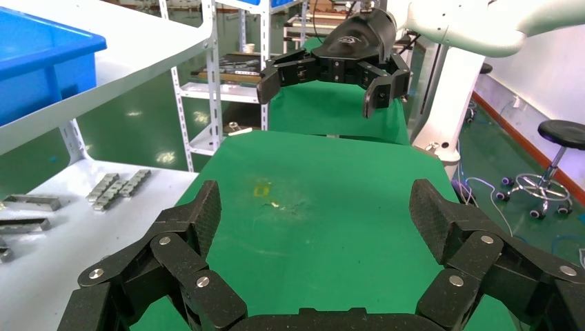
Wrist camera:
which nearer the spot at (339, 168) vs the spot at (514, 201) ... the spot at (339, 168)
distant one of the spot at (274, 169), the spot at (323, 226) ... the spot at (274, 169)
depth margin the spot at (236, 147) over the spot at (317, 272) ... 13.9 inches
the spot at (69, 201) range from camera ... 30.7 inches
